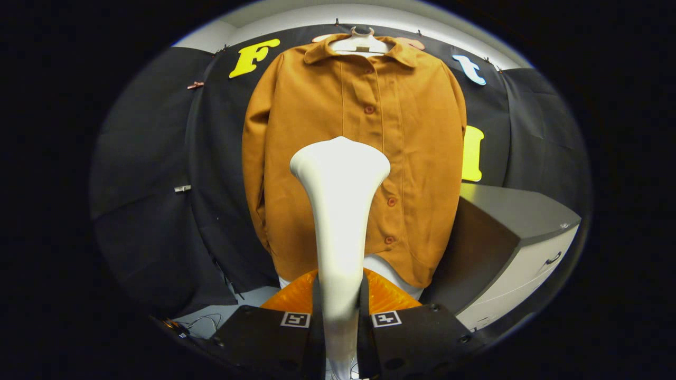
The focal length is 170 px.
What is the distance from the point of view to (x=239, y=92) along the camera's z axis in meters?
0.56

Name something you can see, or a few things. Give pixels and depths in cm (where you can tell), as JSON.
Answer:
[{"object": "hanger", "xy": [360, 45]}, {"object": "white garment steamer", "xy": [339, 211], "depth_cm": 12.3}, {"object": "orange-brown buttoned shirt", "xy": [282, 130], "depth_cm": 25.3}]

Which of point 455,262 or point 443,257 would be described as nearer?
point 455,262

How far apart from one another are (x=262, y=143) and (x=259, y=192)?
0.10 meters

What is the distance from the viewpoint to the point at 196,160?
2.142 ft

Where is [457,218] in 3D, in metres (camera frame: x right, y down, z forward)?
(0.209, 0.045, 0.262)

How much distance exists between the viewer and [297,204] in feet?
0.93

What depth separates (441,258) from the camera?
0.971ft

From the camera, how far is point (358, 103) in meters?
0.24

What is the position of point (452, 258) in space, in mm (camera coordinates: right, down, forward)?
(202, 129, 250)

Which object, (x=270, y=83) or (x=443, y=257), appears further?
(x=443, y=257)

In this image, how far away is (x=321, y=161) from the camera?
132 millimetres

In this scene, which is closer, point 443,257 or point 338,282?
point 338,282

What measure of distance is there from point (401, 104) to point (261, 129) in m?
0.24

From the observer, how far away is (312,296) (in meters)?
0.09

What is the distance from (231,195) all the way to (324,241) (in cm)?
79.5

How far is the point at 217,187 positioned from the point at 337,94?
78.2 centimetres

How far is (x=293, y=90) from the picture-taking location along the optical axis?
238mm
